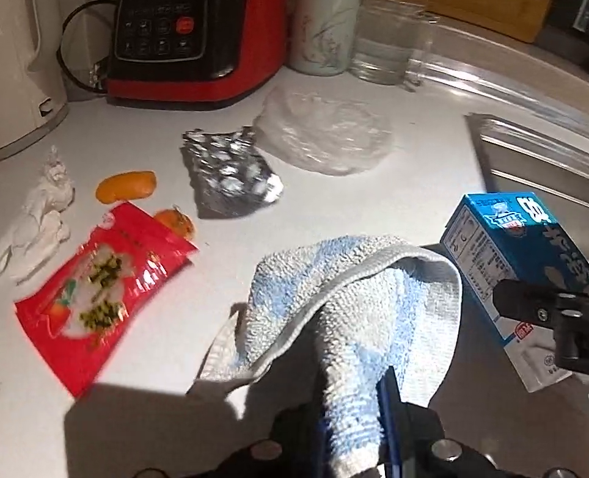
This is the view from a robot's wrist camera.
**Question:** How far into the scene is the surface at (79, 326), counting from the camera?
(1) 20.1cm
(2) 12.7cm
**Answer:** (1)

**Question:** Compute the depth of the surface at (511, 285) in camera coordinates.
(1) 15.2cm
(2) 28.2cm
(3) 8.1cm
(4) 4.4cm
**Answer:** (1)

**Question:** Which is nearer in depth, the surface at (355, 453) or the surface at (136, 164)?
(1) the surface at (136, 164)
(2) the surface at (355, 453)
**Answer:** (2)

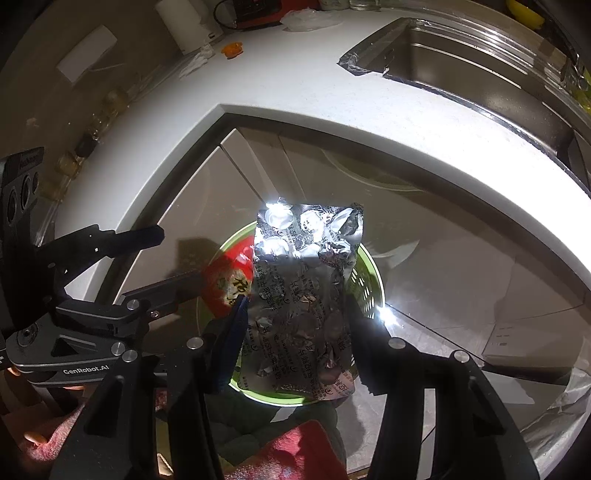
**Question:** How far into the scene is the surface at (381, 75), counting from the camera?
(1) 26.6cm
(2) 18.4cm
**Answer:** (2)

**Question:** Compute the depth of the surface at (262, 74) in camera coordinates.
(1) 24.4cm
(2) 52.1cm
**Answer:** (1)

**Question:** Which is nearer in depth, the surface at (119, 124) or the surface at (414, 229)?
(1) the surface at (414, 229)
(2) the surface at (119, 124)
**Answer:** (1)

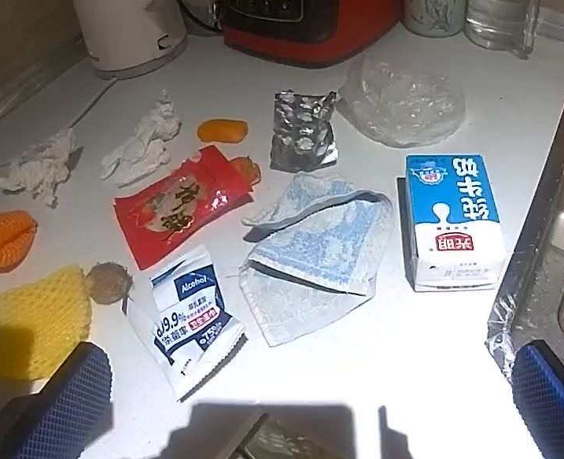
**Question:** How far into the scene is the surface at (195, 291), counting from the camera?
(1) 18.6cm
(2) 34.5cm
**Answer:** (2)

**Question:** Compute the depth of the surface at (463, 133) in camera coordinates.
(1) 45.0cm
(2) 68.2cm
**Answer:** (1)

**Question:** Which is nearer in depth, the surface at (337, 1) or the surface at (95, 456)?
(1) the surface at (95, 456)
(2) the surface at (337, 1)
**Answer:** (1)

